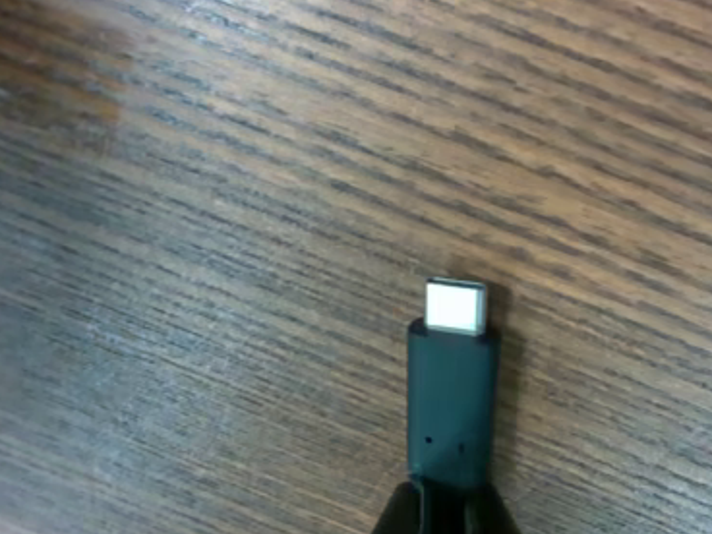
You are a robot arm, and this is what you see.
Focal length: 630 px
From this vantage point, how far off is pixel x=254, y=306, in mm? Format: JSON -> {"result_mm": 93}
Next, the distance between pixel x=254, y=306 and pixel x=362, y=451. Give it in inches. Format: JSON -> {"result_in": 1}
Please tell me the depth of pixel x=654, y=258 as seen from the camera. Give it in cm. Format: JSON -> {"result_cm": 7}
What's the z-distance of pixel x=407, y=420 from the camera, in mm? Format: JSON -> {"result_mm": 92}
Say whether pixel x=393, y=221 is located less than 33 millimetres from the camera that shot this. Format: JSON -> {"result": false}
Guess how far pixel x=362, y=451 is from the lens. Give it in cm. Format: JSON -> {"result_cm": 10}
